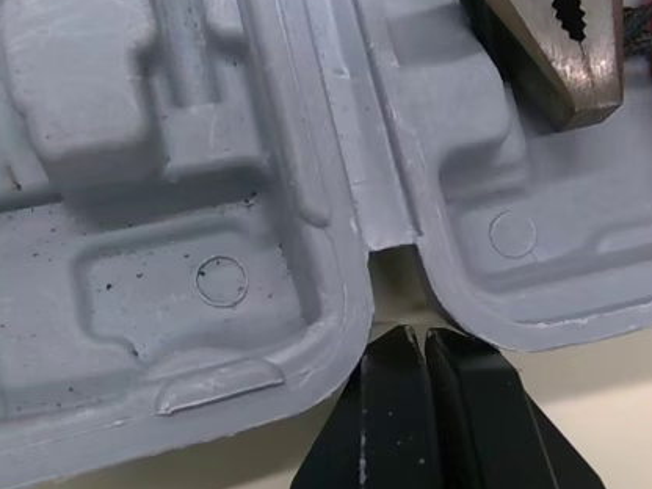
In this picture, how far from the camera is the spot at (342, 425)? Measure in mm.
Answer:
72 mm
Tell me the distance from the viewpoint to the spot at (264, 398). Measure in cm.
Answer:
7.6 cm
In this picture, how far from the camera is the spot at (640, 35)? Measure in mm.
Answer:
105 mm
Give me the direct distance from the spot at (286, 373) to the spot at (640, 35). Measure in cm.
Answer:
8.4 cm
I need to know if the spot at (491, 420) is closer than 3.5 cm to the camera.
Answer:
no
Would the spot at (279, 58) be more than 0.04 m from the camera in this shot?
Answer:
yes
